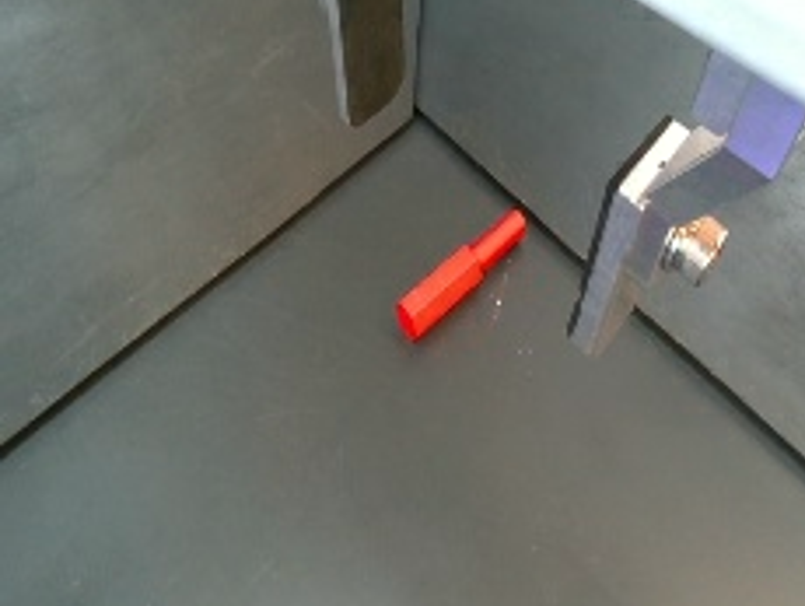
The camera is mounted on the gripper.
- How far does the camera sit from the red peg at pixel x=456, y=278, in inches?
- 13.6 in
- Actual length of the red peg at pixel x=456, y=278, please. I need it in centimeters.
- 10.1 cm
